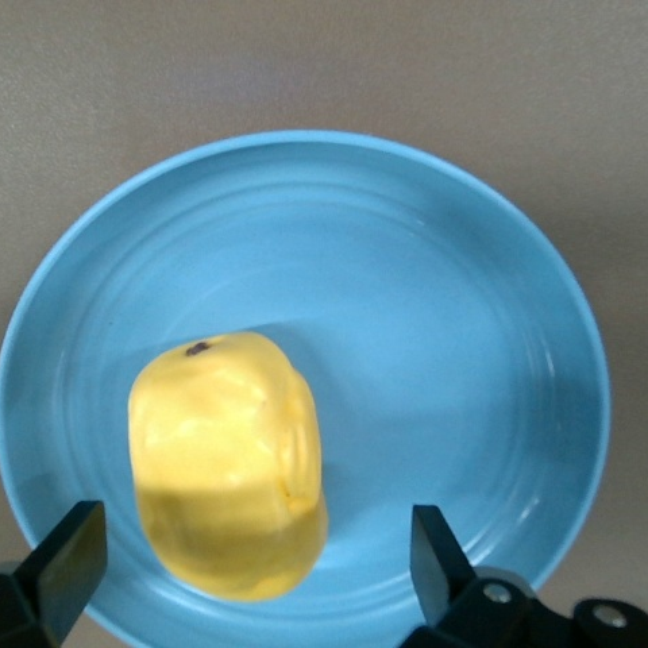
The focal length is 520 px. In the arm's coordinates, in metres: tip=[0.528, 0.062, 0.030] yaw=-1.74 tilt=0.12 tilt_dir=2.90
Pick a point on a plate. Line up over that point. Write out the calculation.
Plate: pixel (434, 320)
Where the gripper would land: (263, 516)
Gap right in the image ≈ 0.057 m
Gap up in the image ≈ 0.055 m
Image right, in the arm's axes = (cos(yaw), sin(yaw)) = (cos(-1.74), sin(-1.74)) = (-0.168, -0.986)
Image up, in the arm's axes = (-sin(yaw), cos(yaw)) = (0.986, -0.168)
Move = gap right × image right + gap up × image up = 0.057 × (-0.168, -0.986) + 0.055 × (0.986, -0.168) = (0.045, -0.065) m
New position = tip + move = (0.528, 0.062) + (0.045, -0.065) = (0.573, -0.003) m
Length of the move = √(0.045² + (-0.065)²) = 0.079 m
Already lined up (within 0.02 m)? 0.079 ≥ 0.02, so no
